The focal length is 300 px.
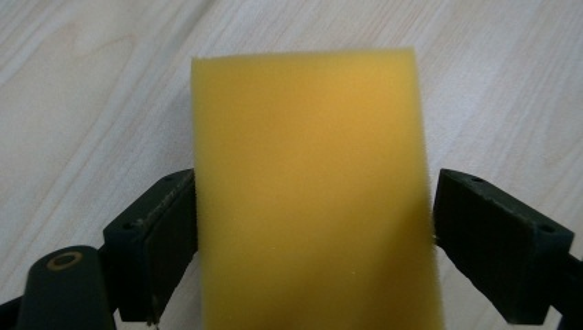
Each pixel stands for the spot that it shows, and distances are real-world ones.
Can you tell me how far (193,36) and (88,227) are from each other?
0.276ft

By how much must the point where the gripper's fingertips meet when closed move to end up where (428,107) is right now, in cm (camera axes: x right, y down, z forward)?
(4.7, -3.1, 1.0)

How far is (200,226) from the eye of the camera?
3.30 inches

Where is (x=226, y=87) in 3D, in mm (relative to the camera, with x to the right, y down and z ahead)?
(-18, -21, 82)

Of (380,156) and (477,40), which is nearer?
(380,156)

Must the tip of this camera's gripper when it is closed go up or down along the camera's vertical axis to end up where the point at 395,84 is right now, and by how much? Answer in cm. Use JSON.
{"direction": "up", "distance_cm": 3.4}

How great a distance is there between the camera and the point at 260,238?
8.0 centimetres

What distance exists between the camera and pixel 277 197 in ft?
0.263

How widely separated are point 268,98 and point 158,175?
60 millimetres

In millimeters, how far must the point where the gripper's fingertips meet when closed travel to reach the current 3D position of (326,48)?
56

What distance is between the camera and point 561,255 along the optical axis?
6.2 centimetres

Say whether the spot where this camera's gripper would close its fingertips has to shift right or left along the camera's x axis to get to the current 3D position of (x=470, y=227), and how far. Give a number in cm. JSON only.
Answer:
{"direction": "right", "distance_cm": 3.8}

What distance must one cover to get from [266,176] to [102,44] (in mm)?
92

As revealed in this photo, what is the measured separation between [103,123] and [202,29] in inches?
2.10

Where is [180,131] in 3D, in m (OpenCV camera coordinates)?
(-0.043, -0.013, 0.116)

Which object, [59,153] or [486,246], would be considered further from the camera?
[59,153]

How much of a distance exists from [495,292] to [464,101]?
81 millimetres

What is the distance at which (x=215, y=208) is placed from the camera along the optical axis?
0.267ft

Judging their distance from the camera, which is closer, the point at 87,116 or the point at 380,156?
the point at 380,156

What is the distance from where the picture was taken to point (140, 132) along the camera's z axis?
0.115 metres

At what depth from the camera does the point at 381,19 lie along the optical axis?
0.407 feet

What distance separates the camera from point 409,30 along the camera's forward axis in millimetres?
125

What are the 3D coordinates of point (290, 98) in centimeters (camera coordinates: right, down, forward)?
(0.0, -1.8, 8.1)

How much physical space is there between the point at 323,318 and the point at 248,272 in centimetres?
2.3

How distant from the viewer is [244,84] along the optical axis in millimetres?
82
